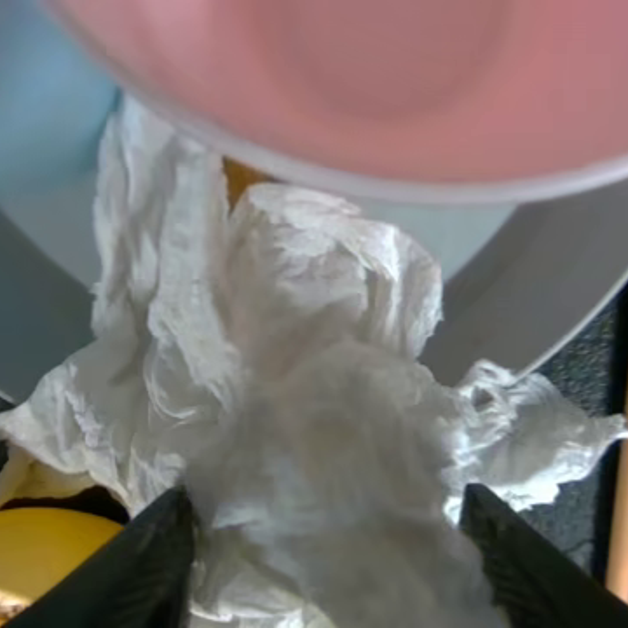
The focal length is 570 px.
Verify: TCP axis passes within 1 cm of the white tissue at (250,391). No
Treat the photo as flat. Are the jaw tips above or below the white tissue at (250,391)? Below
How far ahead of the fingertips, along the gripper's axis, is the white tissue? 0.6 cm
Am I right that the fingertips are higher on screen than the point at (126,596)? Yes
